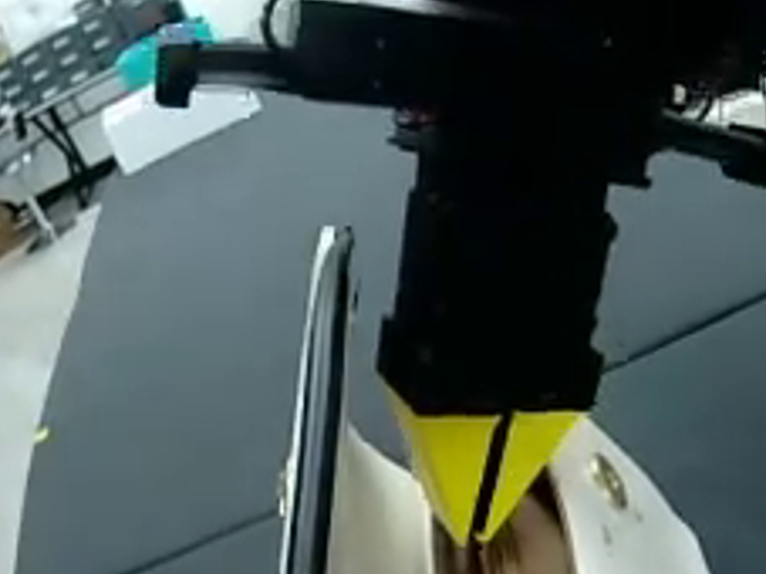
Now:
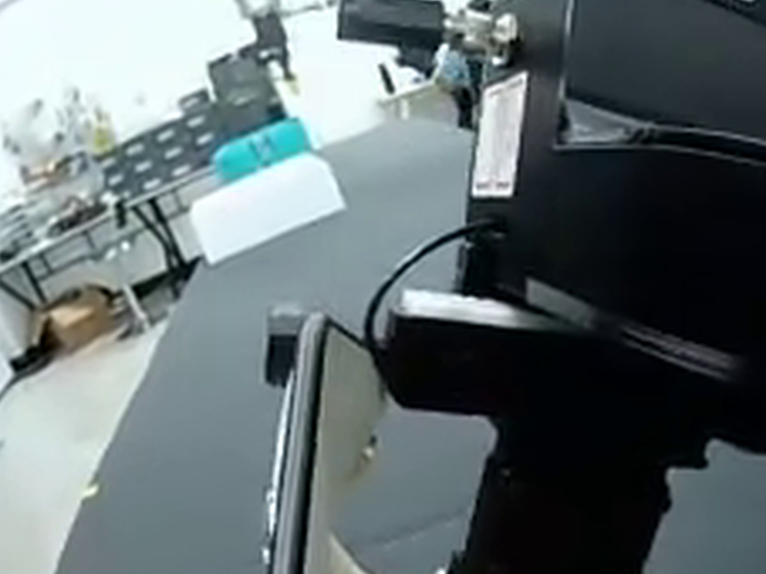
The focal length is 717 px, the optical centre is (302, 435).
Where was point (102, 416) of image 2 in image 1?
[22, 333]
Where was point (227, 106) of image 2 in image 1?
[122, 8]
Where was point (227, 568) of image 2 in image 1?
[207, 509]
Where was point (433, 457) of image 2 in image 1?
hidden
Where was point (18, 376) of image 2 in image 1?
out of view
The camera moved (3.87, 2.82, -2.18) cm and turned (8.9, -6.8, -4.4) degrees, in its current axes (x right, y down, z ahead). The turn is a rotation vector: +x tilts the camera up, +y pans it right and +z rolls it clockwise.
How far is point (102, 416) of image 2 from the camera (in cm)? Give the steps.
In image 1: (22, 333)
Lens distortion: too large to triangulate
Depth by eye ≈ 349.7 cm
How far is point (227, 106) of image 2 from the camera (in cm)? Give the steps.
In image 1: (122, 8)
Lens distortion: too large to triangulate
Depth by eye ≈ 458.0 cm
